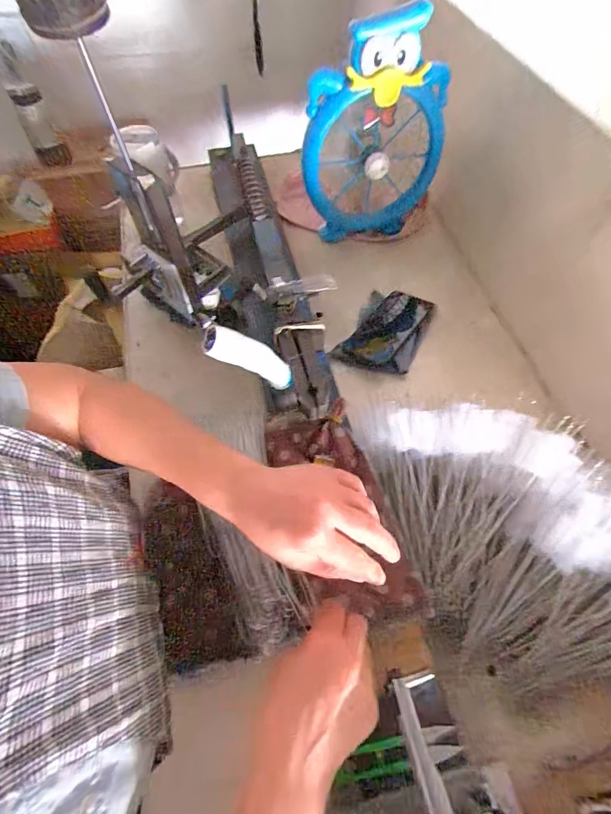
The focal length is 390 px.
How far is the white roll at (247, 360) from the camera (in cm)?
33.8
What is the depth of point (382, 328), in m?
0.605
